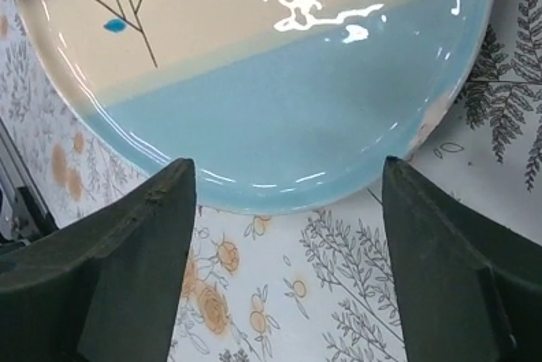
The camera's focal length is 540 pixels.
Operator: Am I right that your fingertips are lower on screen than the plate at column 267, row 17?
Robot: yes
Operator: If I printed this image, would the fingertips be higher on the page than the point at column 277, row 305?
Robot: yes
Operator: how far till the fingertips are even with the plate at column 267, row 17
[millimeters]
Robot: approx. 70 millimeters
